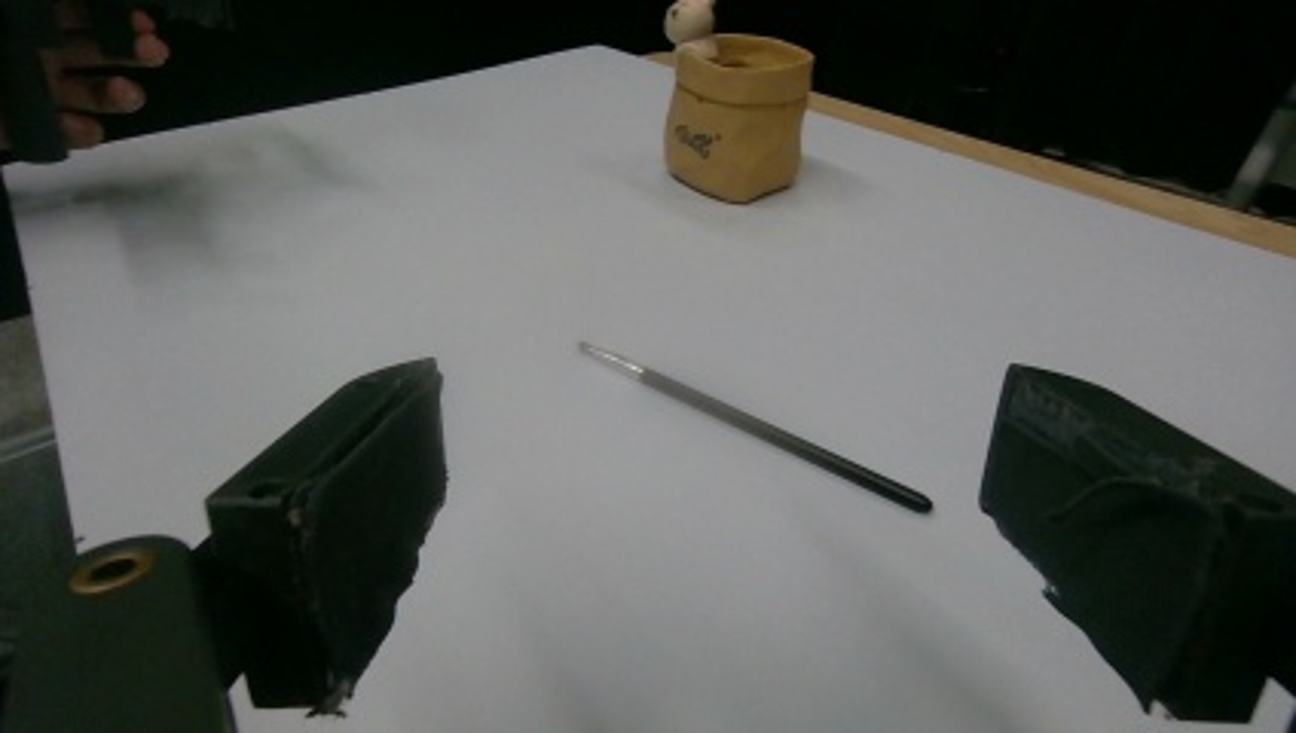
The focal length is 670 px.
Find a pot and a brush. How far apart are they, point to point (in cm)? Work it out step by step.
Pot: pixel (735, 117), depth: about 36.2 cm
Brush: pixel (756, 429), depth: about 24.1 cm
Gap across the image: about 15.9 cm
Depth gap = 36.2 - 24.1 = 12.1 cm
Total distance = sqrt(gap across the image^2 + depth gap^2) = sqrt(15.9^2 + 12.1^2) = 20.0 cm
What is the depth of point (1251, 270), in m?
0.329
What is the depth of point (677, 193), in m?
0.403
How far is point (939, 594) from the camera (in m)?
0.191
